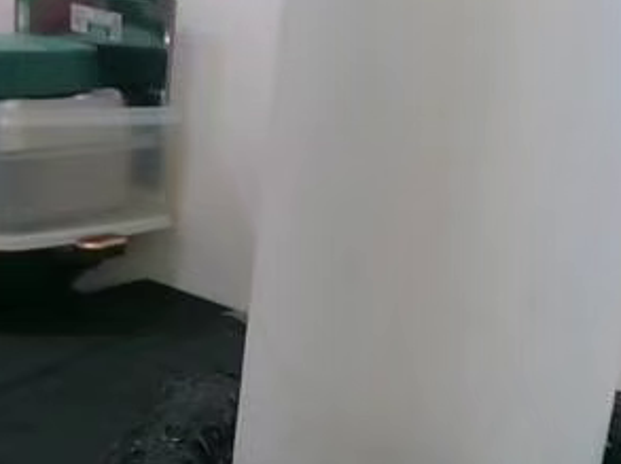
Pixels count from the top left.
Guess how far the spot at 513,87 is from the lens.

6.0 centimetres

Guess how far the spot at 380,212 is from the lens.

6.1 centimetres

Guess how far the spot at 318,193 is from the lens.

6.4 centimetres

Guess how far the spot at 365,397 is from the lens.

6.1 centimetres

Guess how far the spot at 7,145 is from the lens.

77.7 centimetres

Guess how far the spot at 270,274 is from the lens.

6.8 centimetres

